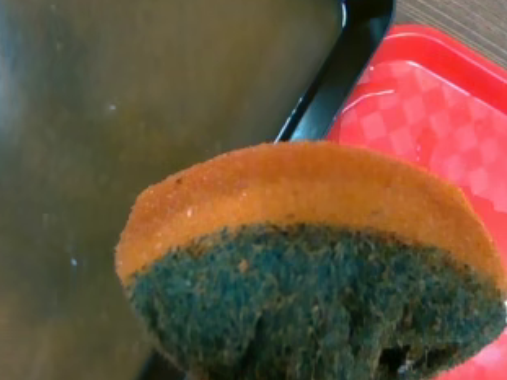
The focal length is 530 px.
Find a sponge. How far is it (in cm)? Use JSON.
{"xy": [308, 266], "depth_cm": 6.6}
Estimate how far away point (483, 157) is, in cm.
28.9
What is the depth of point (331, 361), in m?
0.068
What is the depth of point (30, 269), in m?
0.218
